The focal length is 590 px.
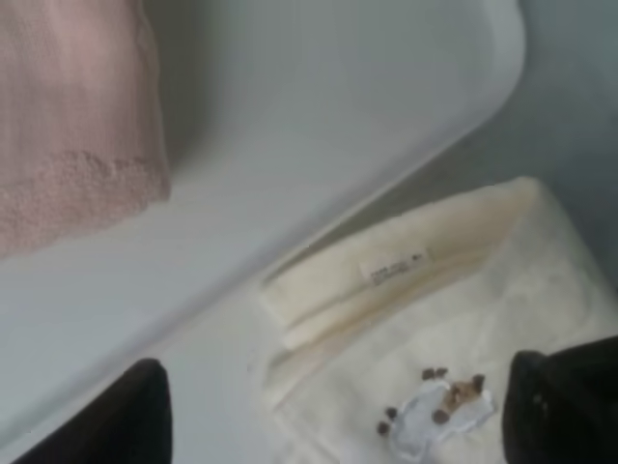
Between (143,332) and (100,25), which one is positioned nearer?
(100,25)

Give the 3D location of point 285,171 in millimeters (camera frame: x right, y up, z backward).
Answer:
(-9, 23, -231)

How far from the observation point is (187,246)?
224 millimetres

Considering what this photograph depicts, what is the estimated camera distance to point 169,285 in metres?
0.225

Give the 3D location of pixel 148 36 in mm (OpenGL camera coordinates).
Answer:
(-42, 51, -156)

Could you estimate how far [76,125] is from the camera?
0.481 feet

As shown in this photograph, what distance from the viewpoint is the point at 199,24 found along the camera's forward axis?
213 mm

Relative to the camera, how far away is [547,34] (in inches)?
9.91

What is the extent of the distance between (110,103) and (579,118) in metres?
0.203

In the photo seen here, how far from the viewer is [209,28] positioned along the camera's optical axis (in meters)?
0.214

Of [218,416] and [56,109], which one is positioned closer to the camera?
[56,109]

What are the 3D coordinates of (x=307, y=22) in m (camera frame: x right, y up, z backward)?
(0.000, 0.079, -0.226)

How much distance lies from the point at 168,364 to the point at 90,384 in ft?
0.096

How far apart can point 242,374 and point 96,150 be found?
0.125 meters

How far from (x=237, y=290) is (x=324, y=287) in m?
0.035

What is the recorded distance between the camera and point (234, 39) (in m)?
0.218

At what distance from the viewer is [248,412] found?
0.244 m

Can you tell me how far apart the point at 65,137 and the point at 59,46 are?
0.073ft

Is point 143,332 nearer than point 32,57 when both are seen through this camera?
No

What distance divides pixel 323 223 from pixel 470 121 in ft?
0.253

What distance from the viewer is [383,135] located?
0.241m
